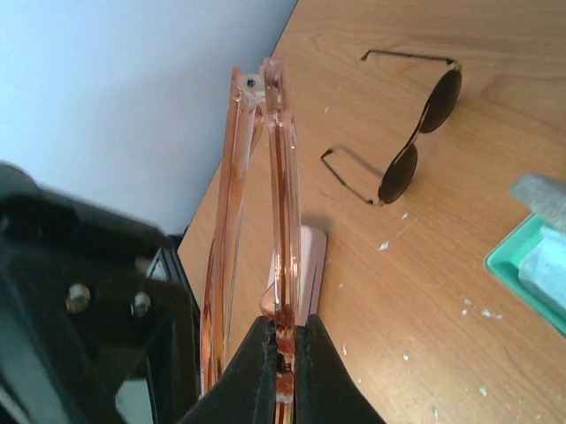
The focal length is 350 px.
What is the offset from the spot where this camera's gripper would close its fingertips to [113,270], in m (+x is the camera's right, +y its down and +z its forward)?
(-0.057, -0.013, 0.017)

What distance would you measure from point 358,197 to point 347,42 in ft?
0.759

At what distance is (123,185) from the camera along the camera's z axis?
2.338 feet

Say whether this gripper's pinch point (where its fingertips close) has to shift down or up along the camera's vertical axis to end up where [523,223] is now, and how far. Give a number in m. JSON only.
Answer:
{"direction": "up", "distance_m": 0.023}

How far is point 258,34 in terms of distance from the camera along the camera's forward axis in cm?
67.1

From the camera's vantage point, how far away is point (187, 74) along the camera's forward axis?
65.4cm

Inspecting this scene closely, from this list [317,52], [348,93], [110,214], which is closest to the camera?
[110,214]

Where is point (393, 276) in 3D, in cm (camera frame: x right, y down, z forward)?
(11.2, 6.7, 34.9)

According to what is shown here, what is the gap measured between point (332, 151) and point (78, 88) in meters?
0.457

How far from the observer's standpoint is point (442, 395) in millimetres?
289

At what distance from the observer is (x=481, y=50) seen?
32.8 centimetres

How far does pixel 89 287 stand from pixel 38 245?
25mm

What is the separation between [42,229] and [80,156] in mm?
631

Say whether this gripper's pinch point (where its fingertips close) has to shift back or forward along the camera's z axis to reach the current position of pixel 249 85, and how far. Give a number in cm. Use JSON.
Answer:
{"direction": "forward", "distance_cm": 1.9}

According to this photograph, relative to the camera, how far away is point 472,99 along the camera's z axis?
1.064 ft

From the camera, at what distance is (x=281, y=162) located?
0.104 meters

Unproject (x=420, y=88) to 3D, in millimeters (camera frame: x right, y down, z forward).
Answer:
(149, -132, 372)

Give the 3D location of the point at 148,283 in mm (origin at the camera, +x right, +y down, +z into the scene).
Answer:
(-47, 26, 121)

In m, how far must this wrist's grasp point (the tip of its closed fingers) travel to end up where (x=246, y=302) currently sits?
0.453

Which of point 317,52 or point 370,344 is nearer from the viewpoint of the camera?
point 370,344

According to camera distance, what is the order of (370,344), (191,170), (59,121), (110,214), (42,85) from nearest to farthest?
(110,214), (370,344), (42,85), (59,121), (191,170)

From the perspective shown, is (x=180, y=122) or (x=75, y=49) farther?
(x=180, y=122)

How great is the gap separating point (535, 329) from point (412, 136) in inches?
7.42

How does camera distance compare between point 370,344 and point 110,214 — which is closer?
point 110,214

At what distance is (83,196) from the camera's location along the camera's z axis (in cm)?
68.8

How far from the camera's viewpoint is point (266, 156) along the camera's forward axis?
0.575 metres

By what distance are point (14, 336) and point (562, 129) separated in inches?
13.65
